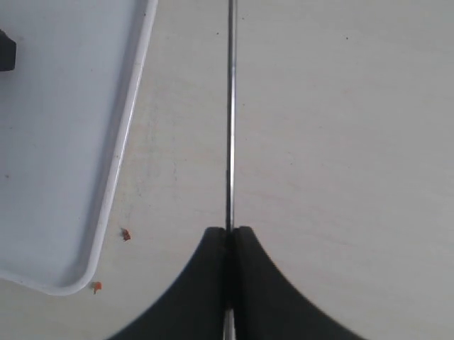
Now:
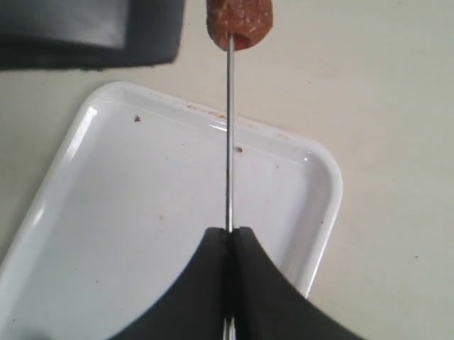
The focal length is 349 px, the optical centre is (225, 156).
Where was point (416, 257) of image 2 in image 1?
[217, 34]
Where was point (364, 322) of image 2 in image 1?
[184, 87]
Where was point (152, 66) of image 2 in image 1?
out of view
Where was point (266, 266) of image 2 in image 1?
on the gripper
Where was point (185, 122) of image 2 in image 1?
out of view
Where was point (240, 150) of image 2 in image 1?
out of view
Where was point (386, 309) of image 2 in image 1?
[198, 75]
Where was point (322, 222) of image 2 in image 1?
[146, 16]
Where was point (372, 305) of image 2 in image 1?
[189, 74]
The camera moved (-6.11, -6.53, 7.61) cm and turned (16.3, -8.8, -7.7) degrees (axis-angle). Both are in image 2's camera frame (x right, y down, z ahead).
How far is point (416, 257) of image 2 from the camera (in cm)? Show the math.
Match in image 1: (217, 34)
Lens distortion: small
Without the rotation = (217, 34) rotated by (-16.3, 8.8, 7.7) degrees = (279, 141)
Parallax in x = 279 - 416 = -137 px
Pixels from centre = 279 - 225 = 54 px
Depth = (focal length · move right - pixels from centre · move ahead) / parallax = (349 · (-6.11) - 54 · 7.61) / (-137) = (-2132.39 - 410.94) / (-137) = -2543.33 / (-137) = 18.6 cm
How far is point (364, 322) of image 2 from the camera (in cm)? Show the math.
Match in image 1: (184, 87)
Lens distortion: small
Without the rotation = (184, 87) rotated by (-16.3, 8.8, 7.7) degrees = (241, 186)
Parallax in y = 186 - 322 = -136 px
Pixels from centre = 186 - 156 = 30 px
Depth = (focal length · move down - pixels from centre · move ahead) / parallax = (349 · (-6.53) - 30 · 7.61) / (-136) = (-2278.97 - 228.3) / (-136) = -2507.27 / (-136) = 18.4 cm
